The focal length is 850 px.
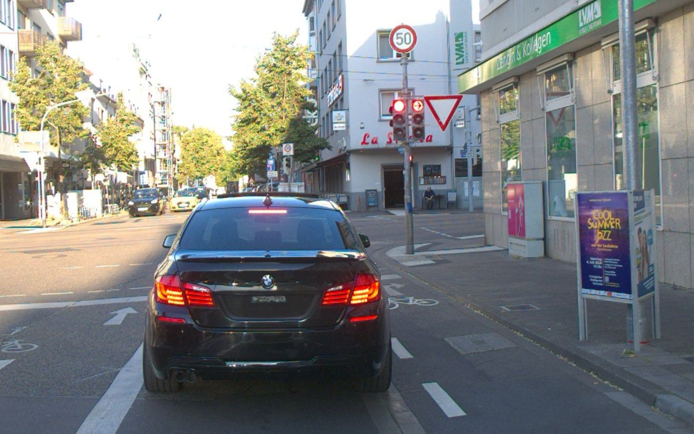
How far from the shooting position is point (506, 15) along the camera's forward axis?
17.7 metres

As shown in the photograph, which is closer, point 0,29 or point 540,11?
point 540,11

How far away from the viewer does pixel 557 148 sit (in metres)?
15.3

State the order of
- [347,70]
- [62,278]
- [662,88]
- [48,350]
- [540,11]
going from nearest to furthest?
1. [48,350]
2. [662,88]
3. [62,278]
4. [540,11]
5. [347,70]

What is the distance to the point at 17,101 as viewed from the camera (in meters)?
51.2

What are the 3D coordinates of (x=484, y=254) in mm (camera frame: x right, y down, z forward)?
(2697, 687, 17022)

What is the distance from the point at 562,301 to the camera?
10.1 m

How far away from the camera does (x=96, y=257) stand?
18.8m

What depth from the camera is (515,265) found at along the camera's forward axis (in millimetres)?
14599

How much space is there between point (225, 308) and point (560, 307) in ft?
16.6

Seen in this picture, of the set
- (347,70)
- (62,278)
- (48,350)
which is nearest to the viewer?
(48,350)

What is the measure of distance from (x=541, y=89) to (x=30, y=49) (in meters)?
43.9

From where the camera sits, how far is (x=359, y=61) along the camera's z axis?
154 feet

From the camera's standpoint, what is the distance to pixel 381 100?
4724 centimetres

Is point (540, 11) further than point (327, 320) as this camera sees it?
Yes

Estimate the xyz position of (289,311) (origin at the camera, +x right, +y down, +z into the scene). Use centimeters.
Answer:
(-38, 60, 569)

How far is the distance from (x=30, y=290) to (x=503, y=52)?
9.44 m

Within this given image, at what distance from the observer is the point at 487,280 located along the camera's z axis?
1257 cm

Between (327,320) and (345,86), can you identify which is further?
(345,86)

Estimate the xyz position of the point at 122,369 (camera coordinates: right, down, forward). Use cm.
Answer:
(-196, 127, 739)

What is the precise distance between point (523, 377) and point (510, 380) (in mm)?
149

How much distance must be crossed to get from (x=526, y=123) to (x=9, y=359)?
37.1 feet

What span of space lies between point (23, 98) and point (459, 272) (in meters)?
35.8
